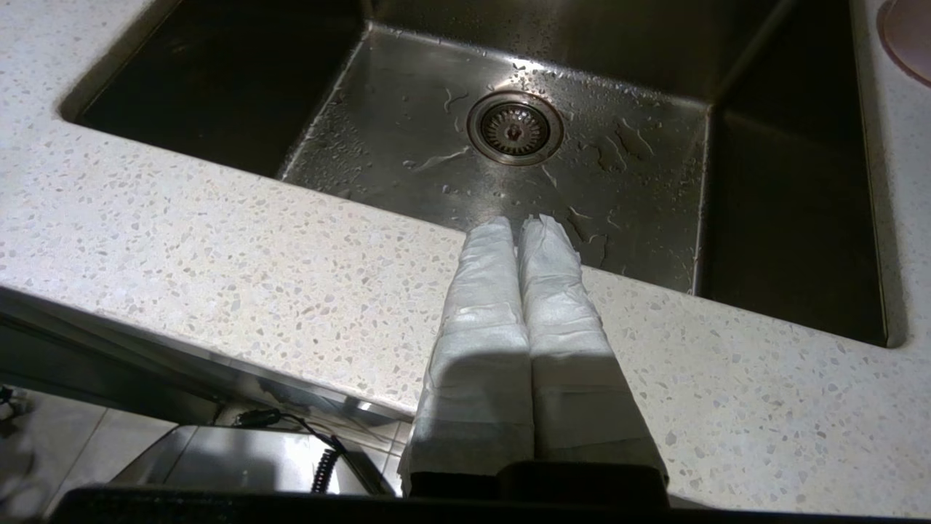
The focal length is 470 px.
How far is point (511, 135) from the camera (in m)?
0.580
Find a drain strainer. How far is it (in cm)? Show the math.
Position in the image: (515, 126)
Opposite edges: (468, 128), (561, 128)
Apparent size = 561 - 468 = 93 px
Actual size ~ 11.8 cm
Distance from the camera = focal length * actual size / apparent size = 470 * 11.8 / 93 = 59.6 cm
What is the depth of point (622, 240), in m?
0.512
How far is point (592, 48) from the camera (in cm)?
59.1
